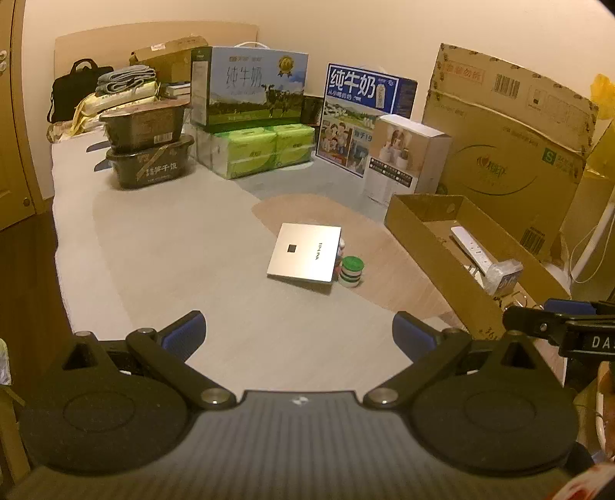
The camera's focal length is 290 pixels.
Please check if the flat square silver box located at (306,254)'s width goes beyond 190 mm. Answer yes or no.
no
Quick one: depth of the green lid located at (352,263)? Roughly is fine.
~384 mm
